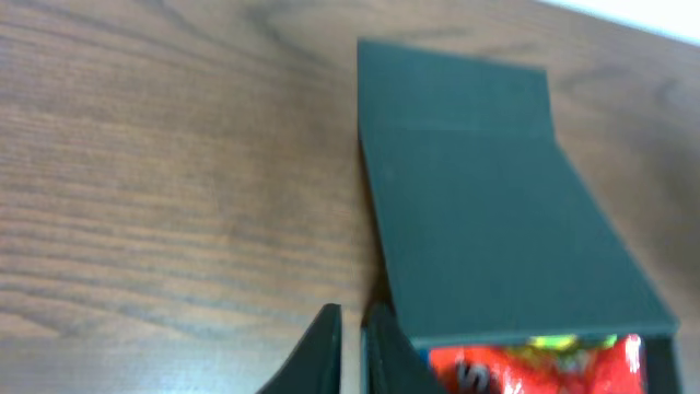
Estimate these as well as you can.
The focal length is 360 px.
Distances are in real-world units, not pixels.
The distance of pixel x=510, y=308 from pixel x=334, y=233 is about 13.1 centimetres.
From where the picture was taken, pixel x=652, y=337 is about 24.7 centimetres away.
In the real scene, pixel x=98, y=216 and pixel x=326, y=211 are separated by 15.4 centimetres, point to point.
As far as I can tell, pixel x=395, y=169 is 27.5 centimetres from the camera.
The 3D distance between pixel x=395, y=169 and pixel x=652, y=337 comes to 21.7 centimetres.
The distance from the camera to pixel x=510, y=308 comes out to 22.3 centimetres.
